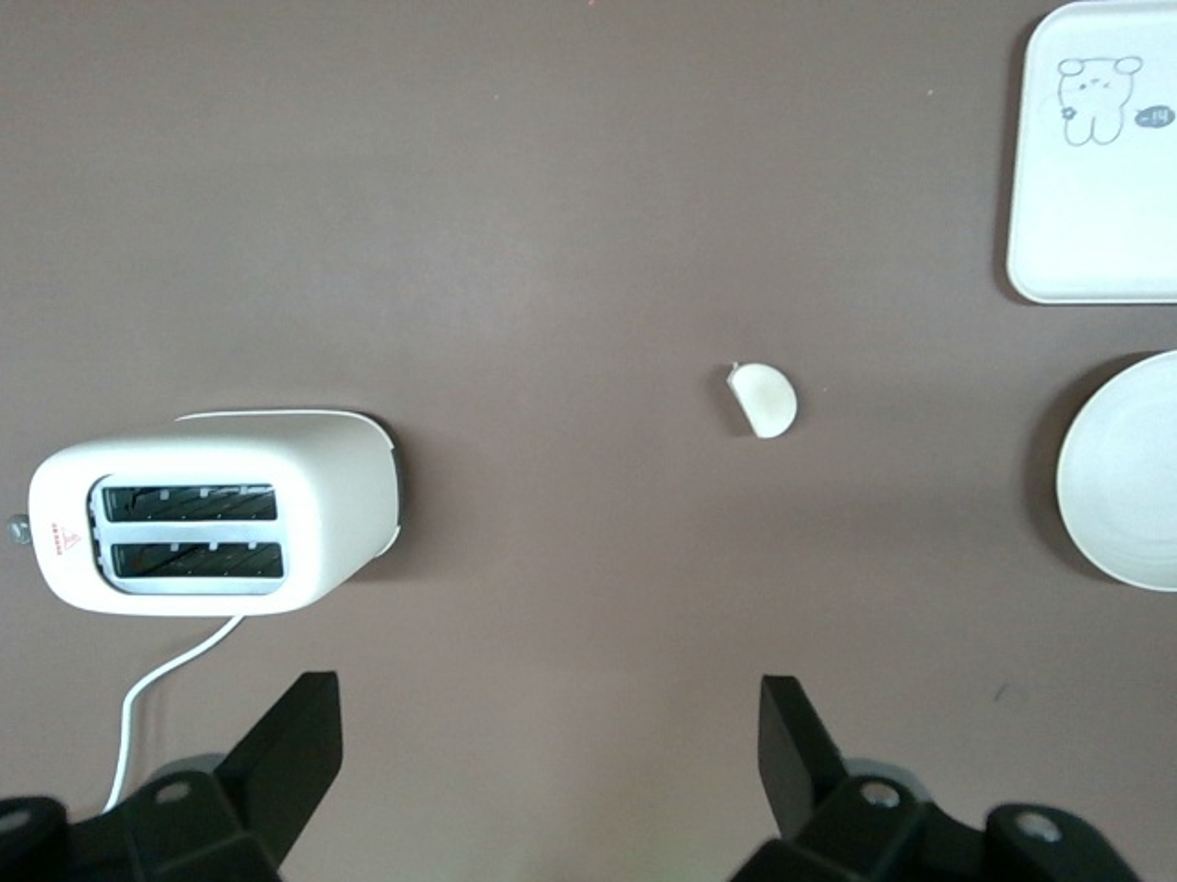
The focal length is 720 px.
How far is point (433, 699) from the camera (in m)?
0.68
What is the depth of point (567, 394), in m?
0.62
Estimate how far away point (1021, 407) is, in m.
0.59
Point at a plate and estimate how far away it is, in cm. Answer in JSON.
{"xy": [1117, 460], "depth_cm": 58.7}
